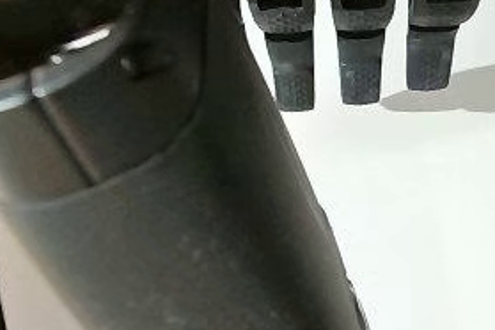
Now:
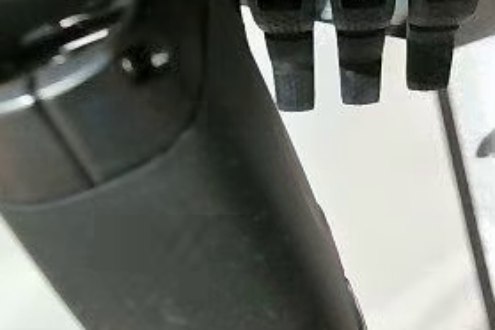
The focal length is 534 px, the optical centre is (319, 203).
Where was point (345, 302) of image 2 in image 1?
on the gripper
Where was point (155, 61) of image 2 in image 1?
on the gripper
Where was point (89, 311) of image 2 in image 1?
on the gripper
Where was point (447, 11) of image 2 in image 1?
on the gripper
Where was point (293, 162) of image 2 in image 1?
on the gripper
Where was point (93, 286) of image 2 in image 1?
on the gripper
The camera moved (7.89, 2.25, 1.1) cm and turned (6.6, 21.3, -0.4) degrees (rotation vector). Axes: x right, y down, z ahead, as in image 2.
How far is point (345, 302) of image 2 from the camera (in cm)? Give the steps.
Match in image 1: it moves with the camera, so can't triangulate
Estimated depth ~ 8.1 cm
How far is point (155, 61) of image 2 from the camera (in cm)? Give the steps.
Match in image 1: it moves with the camera, so can't triangulate
Estimated depth ~ 4.9 cm
